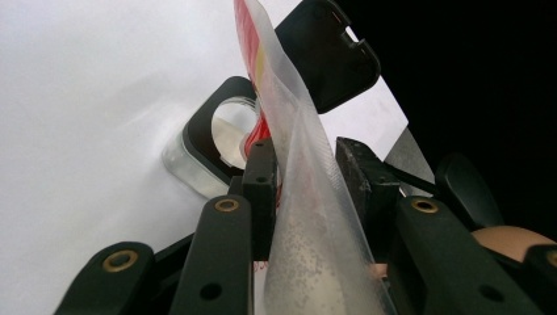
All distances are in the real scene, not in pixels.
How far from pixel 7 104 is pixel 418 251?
269 millimetres

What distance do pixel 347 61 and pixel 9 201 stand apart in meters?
0.25

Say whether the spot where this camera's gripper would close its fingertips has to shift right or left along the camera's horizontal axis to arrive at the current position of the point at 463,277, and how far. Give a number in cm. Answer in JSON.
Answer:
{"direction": "right", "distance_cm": 2.5}

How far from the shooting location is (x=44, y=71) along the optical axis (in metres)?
0.22

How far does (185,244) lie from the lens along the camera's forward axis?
0.239 feet

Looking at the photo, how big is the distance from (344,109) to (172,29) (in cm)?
24.0

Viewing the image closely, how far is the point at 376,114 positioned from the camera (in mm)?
439

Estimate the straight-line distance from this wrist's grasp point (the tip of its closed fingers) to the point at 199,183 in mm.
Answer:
152

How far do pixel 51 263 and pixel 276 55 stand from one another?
0.21 metres

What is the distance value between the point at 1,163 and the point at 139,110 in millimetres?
98

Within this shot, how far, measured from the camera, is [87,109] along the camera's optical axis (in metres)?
0.23

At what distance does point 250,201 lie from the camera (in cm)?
8.2

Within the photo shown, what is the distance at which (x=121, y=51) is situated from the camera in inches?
9.90

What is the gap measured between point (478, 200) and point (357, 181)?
44.0 cm

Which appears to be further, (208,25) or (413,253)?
(208,25)

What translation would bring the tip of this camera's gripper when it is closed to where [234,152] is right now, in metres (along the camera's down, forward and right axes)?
(-0.007, 0.170, -0.054)

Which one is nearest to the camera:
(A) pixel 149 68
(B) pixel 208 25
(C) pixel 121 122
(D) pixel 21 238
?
(D) pixel 21 238

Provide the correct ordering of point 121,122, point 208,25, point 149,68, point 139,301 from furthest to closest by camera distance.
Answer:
point 208,25, point 149,68, point 121,122, point 139,301

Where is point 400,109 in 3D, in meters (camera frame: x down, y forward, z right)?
(-0.081, 0.477, 0.203)

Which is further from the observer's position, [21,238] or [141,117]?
[141,117]

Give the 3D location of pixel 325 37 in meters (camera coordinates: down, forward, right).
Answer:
(-0.079, 0.186, 0.030)

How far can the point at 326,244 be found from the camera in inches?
2.77

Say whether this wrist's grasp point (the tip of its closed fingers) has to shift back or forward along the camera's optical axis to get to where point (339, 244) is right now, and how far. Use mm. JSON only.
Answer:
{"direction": "back", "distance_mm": 42}

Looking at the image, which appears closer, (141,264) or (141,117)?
(141,264)

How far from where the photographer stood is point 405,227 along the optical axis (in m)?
0.07

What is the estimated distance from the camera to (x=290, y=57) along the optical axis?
206 mm

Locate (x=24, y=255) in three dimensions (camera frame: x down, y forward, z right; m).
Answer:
(0.065, 0.189, -0.170)
